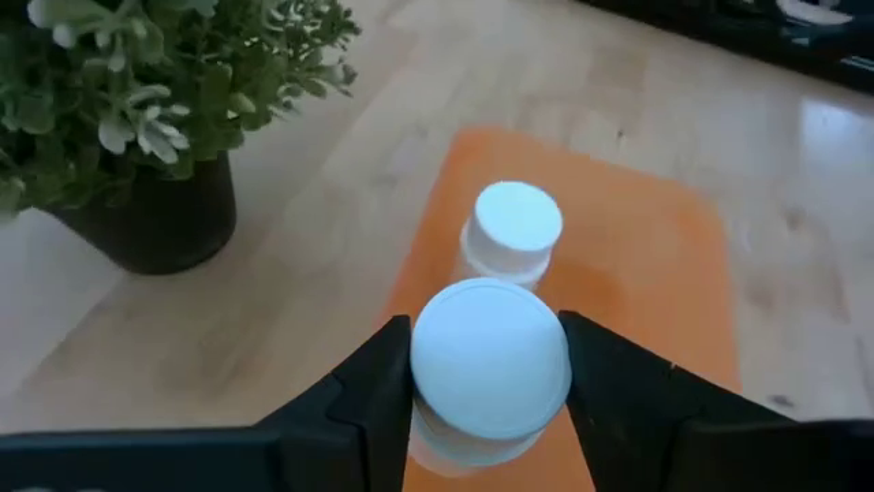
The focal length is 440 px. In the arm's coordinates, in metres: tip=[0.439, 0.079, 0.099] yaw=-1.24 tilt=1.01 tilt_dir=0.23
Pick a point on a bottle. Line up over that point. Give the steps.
Bottle: pixel (511, 231)
Going straight down, the gripper lands at: (481, 327)
Error right in the picture ~ 0.026 m
Error up in the picture ~ 0.066 m
Picture right, in the arm's axes = (cos(yaw), sin(yaw)) = (cos(-1.24), sin(-1.24)) = (0.325, -0.946)
Picture up, in the arm's axes = (-sin(yaw), cos(yaw)) = (0.946, 0.325)
Move = error right * picture right + error up * picture up = 0.026 * (0.325, -0.946) + 0.066 * (0.946, 0.325) = (0.071, -0.003) m
Target = tip + move = (0.439, 0.079) + (0.071, -0.003) = (0.510, 0.076) m
Distance to move = sqrt(0.071**2 + (-0.003)**2) = 0.071 m
Lined up already (within 0.02 m)? 0.071 >= 0.02, so no
